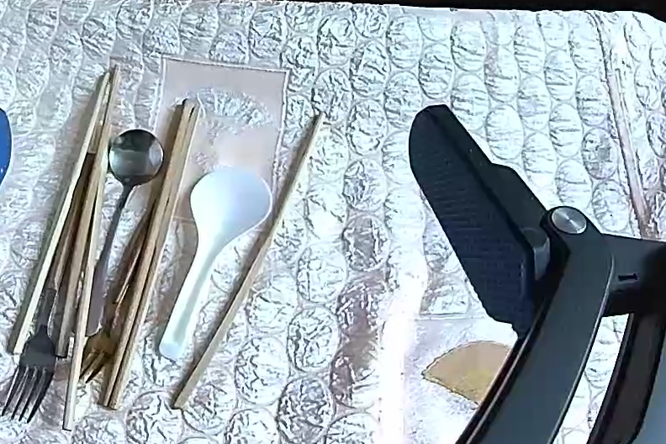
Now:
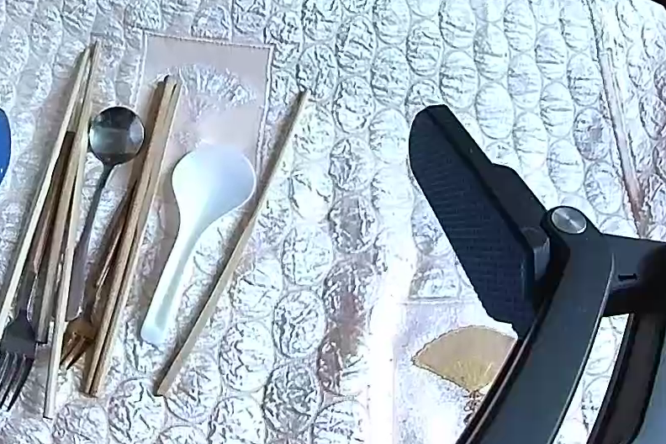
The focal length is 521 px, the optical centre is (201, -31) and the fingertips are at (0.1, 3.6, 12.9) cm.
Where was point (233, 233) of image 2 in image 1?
[250, 251]
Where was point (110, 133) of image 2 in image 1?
[130, 155]
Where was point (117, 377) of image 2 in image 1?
[135, 390]
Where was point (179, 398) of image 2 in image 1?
[196, 410]
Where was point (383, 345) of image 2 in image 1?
[394, 359]
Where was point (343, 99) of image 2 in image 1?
[357, 122]
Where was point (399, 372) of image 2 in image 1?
[409, 385]
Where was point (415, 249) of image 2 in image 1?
[426, 266]
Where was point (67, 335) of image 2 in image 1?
[87, 349]
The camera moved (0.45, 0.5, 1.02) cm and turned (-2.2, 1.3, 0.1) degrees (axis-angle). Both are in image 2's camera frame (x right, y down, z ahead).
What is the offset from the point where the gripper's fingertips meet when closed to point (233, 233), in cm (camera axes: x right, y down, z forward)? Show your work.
In image 1: (250, 251)
Lens distortion: too large to triangulate
Depth by eye ~ 29.8 cm
Right of the camera ~ 2.0 cm
Down from the camera ~ 16.7 cm
From the fingertips = (right, down, depth) - fingertips = (2.0, 16.7, 29.8) - (0.1, 3.6, 12.9) = (1.9, 13.1, 16.9) cm
Is that point where the fingertips would close? no
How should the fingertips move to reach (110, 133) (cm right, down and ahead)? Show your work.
In image 1: (130, 155)
Lens distortion: small
With the camera's turn undone = (130, 155) rotated by (2.2, -1.3, -0.1) degrees = (119, 133)
Parallax in x = 119 - 110 = 9 px, too small to triangulate
Depth by eye ~ 35.0 cm
Right of the camera ~ -6.4 cm
Down from the camera ~ 11.6 cm
From the fingertips = (right, down, depth) - fingertips = (-6.4, 11.6, 35.0) - (0.1, 3.6, 12.9) = (-6.5, 8.0, 22.1) cm
Is that point where the fingertips would close? no
